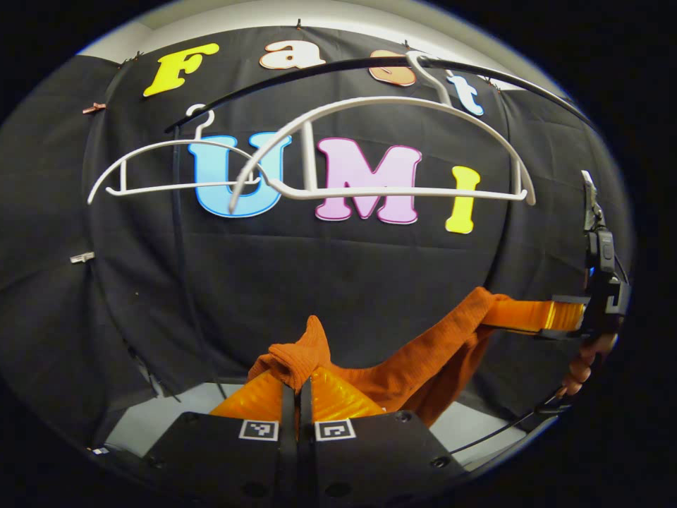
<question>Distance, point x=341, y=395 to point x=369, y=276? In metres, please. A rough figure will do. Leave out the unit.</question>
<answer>0.68</answer>
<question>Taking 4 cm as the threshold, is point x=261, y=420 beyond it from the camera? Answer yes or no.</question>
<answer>Yes.</answer>
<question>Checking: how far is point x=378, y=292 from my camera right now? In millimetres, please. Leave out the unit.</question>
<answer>793</answer>
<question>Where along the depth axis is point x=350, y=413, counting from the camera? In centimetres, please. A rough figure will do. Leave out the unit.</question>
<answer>8</answer>
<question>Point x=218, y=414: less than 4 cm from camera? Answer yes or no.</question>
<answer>No.</answer>
